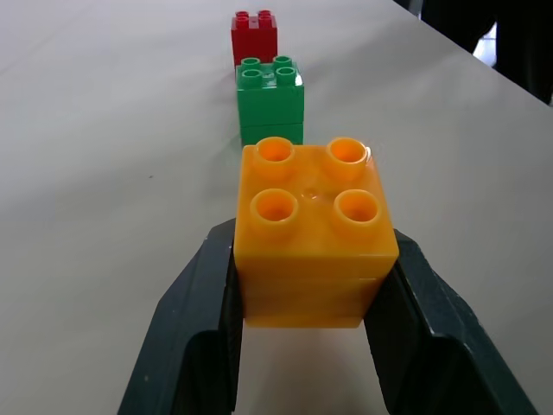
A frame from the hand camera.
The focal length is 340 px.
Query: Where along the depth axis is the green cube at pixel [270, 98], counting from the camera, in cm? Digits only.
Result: 16.9
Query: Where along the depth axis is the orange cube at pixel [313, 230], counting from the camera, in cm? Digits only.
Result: 7.0
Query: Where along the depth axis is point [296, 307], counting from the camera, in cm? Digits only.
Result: 8.1
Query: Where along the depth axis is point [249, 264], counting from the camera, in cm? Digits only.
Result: 7.0
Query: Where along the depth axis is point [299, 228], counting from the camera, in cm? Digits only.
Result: 7.1
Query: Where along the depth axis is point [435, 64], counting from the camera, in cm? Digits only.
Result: 26.5
